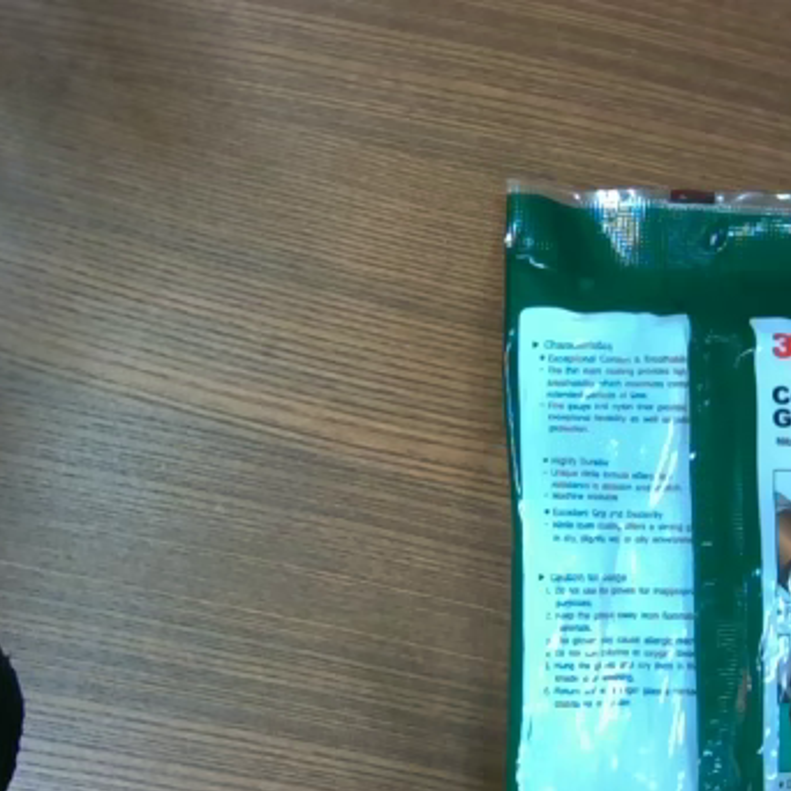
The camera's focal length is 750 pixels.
- What lateral correction lines the TCP up with the package seen at 715,355, in m?
= right by 0.094
- What's the distance from my viewpoint to the package seen at 715,355, in m? Just the number.
= 0.230
